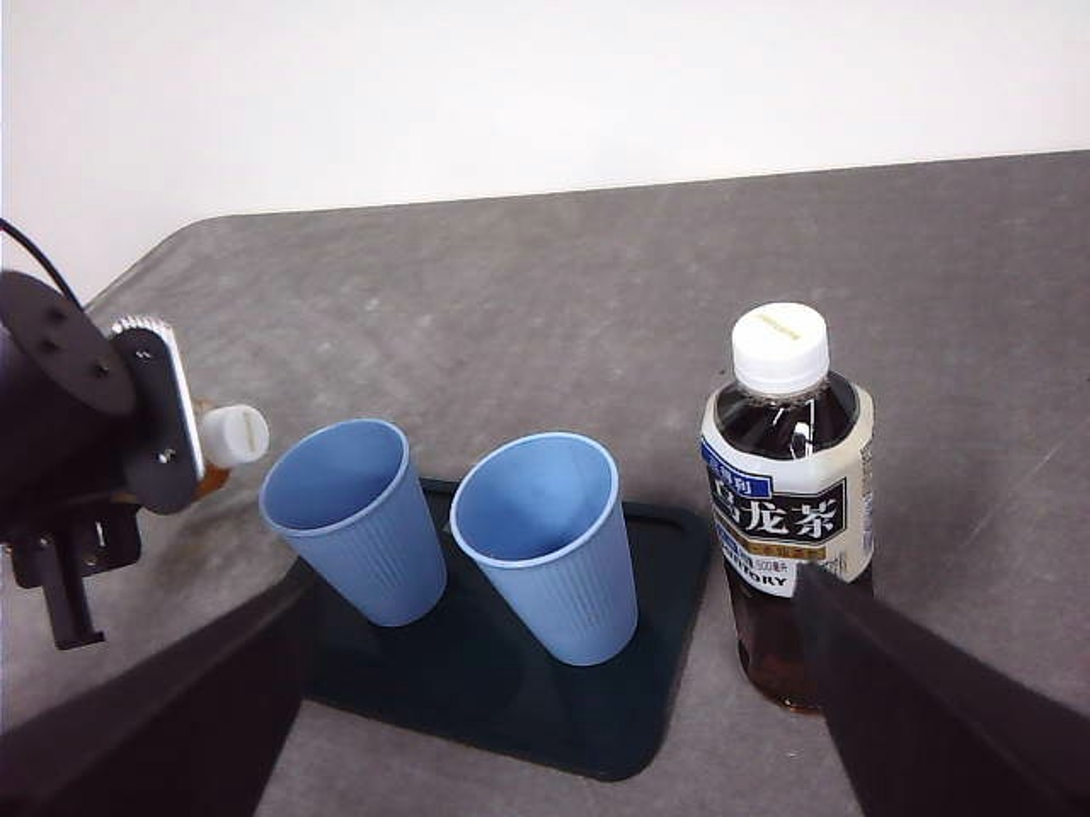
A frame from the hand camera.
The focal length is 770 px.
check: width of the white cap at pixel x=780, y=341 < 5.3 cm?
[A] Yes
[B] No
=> A
